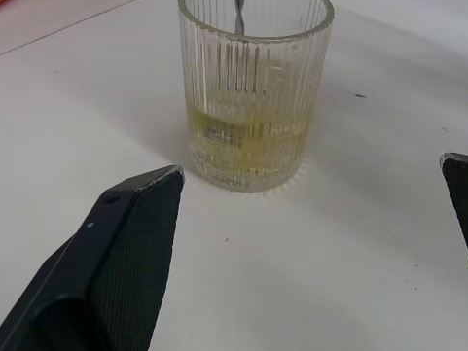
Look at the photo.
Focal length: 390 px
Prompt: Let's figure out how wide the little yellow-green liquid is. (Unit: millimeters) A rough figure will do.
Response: about 60 mm

